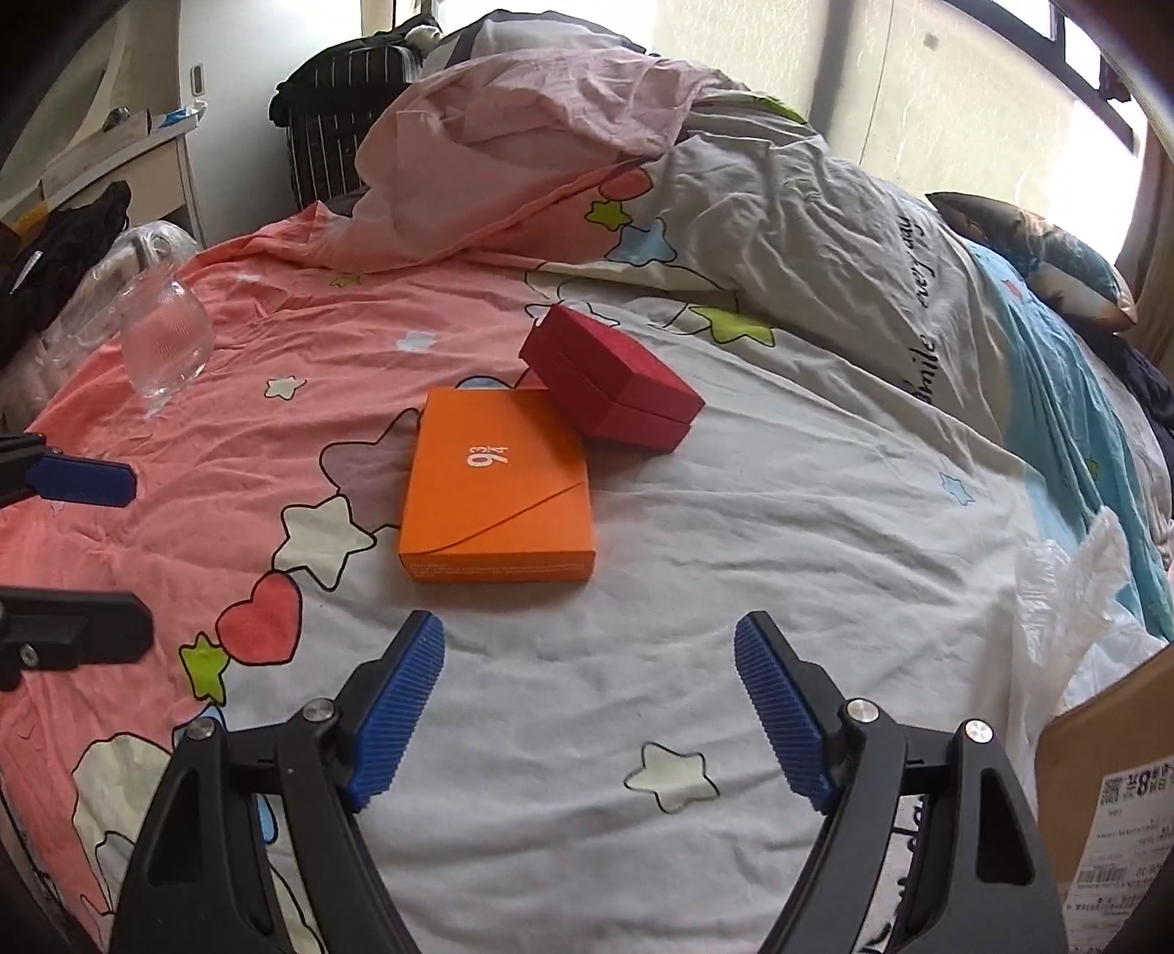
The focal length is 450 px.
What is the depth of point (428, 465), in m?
0.186
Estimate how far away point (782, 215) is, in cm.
29.6
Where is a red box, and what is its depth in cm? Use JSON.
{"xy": [617, 392], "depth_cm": 18.0}
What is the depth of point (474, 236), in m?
0.345
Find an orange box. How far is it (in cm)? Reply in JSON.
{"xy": [499, 505], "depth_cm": 17.8}
